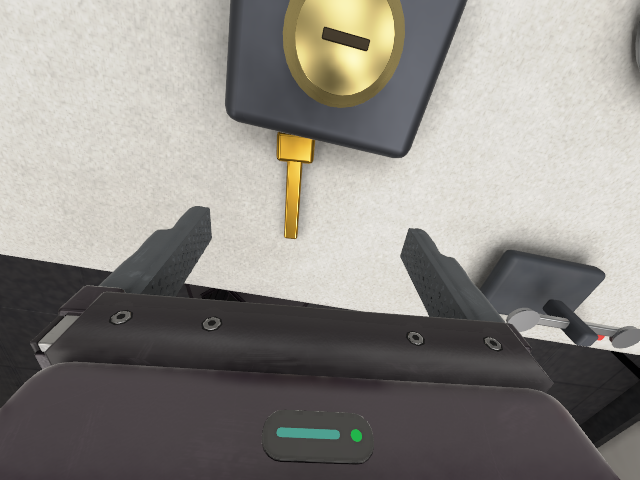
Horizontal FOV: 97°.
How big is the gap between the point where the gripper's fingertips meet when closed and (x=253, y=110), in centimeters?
12.2

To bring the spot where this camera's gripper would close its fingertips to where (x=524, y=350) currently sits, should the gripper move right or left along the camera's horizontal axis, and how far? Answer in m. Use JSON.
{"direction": "right", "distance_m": 0.058}

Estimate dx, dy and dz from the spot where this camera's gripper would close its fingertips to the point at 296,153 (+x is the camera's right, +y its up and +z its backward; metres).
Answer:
(-0.018, 0.081, -0.118)

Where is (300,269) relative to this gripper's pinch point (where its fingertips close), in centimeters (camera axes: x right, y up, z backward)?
(-1.9, -4.2, -20.4)

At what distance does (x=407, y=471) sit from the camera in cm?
4.6

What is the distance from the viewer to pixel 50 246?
344 mm

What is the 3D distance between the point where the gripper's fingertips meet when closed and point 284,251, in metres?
0.194

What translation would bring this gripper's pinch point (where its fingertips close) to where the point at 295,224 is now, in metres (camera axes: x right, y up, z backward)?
(-0.022, 0.014, -0.160)

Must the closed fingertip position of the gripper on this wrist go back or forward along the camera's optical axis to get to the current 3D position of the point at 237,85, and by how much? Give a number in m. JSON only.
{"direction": "forward", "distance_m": 0.049}

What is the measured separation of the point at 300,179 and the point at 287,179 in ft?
0.044

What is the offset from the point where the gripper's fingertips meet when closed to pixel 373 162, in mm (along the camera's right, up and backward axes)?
(61, 77, -134)

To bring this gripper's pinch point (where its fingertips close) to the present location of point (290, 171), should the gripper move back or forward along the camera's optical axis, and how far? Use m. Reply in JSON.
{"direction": "forward", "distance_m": 0.128}

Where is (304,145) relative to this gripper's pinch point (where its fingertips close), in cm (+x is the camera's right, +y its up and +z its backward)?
(-0.9, 8.8, -11.4)

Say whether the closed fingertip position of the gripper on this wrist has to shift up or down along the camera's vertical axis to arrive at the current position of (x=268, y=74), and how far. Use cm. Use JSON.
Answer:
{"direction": "up", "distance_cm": 11.8}

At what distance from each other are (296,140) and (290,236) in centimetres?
10.8

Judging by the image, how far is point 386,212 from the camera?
0.327m

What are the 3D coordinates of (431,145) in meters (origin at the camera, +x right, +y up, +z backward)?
(0.113, 0.096, -0.289)

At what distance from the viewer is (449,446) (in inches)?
1.97

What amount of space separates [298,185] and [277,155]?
1.45 inches

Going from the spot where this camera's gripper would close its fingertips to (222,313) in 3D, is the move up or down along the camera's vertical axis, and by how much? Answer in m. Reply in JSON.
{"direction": "down", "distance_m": 0.022}
